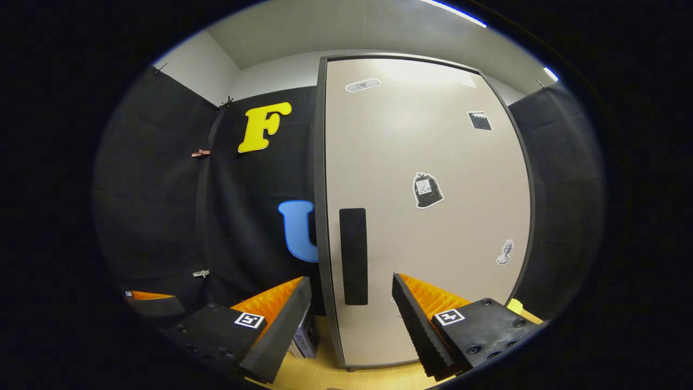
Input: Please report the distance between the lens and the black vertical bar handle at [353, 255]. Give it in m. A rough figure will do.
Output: 0.21 m
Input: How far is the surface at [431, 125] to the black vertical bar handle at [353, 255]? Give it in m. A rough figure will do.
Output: 0.23 m
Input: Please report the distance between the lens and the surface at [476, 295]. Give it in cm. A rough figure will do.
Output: 18 cm
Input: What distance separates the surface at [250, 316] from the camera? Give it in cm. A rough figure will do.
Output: 6 cm
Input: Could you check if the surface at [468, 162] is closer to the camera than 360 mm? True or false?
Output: true
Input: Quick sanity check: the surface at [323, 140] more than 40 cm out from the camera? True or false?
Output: false
